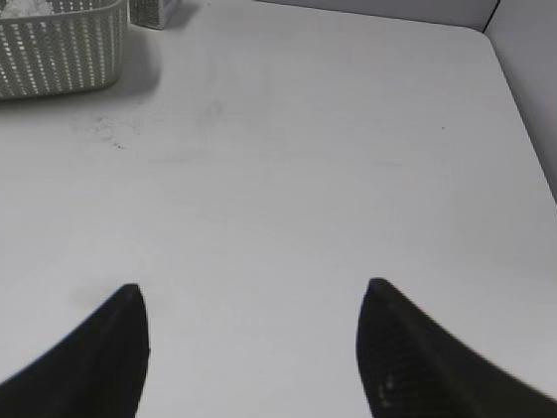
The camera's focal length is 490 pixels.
What's the approach distance from the fingertips to the basket at (64, 52)? [inches] Reply in plain English. About 14.2 inches, forward only.
The basket at (64, 52), relative to the gripper: left side or right side? Reply in plain English. Should be left.
For the hand to aim right at the basket at (64, 52), up or down according to its camera? Reply in plain English. The answer is up.
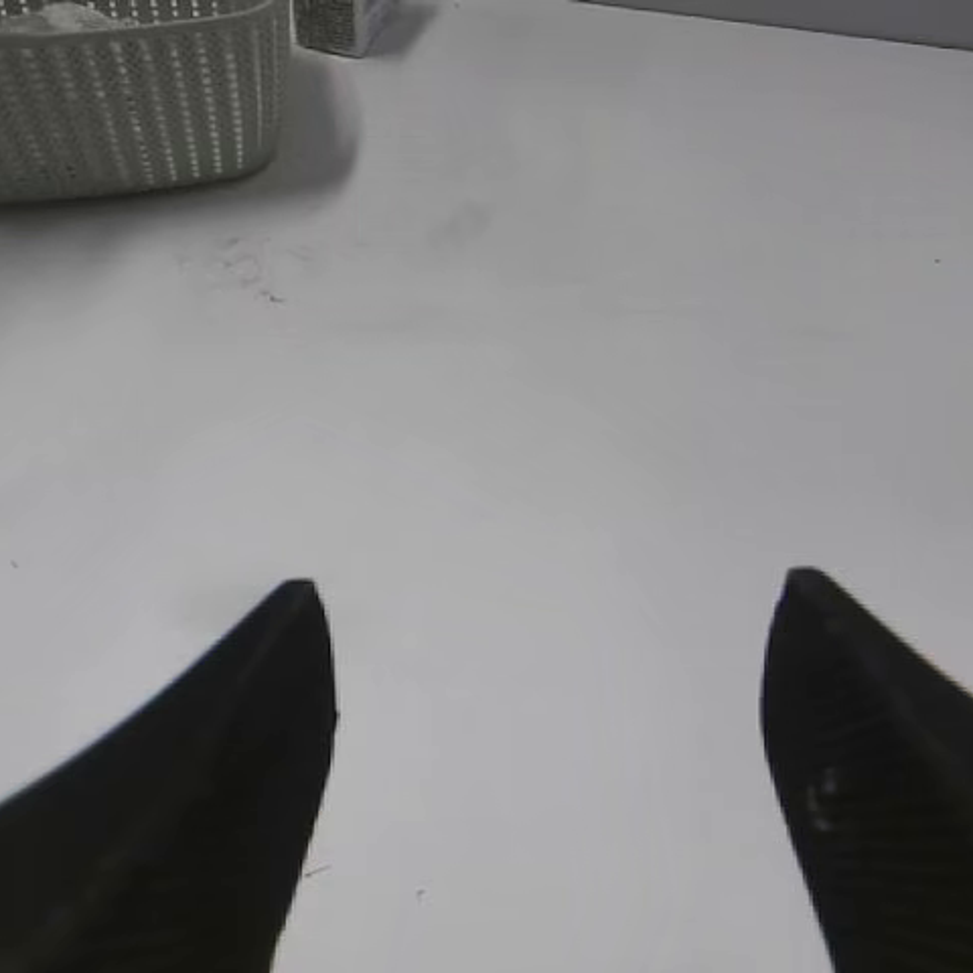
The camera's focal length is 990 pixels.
What's the approach distance from the fingertips to the basket at (163, 102)? [inches] Reply in plain English. About 14.1 inches, forward only.
The basket at (163, 102), relative to the gripper: left side or right side? Reply in plain English. Should be left.
For the hand to aim right at the basket at (163, 102), up or down according to its camera? Reply in plain English. The answer is up.
